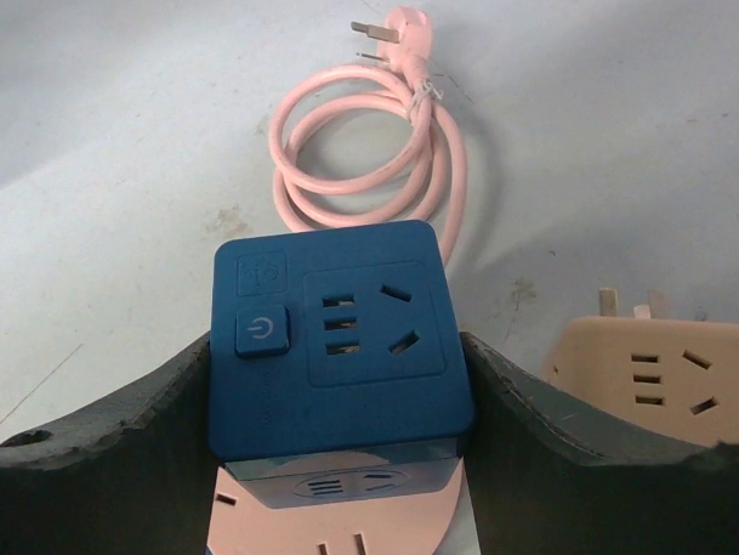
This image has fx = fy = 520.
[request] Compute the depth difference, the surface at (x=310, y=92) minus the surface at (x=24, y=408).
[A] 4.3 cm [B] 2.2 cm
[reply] [A]
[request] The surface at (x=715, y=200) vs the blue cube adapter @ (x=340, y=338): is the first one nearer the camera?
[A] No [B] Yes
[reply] [A]
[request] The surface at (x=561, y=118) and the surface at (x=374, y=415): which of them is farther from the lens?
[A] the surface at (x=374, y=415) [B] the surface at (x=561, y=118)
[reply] [B]
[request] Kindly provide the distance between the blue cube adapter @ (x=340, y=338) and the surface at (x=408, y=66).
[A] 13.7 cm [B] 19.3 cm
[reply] [B]
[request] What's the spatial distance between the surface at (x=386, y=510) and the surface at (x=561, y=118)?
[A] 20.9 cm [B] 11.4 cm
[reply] [A]
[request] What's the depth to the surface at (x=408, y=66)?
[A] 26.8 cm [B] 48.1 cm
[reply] [A]
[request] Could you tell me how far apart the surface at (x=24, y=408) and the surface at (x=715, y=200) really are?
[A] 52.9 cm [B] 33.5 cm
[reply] [B]
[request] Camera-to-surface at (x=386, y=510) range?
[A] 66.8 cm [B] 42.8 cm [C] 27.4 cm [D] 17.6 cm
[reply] [D]
